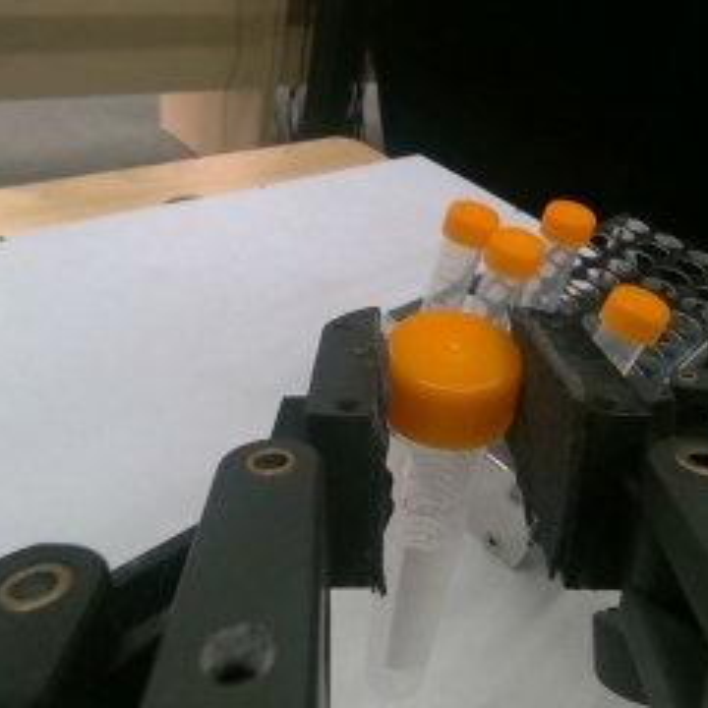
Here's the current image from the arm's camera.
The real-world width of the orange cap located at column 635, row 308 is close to two centimetres.
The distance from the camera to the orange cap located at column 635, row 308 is twenty-one centimetres.
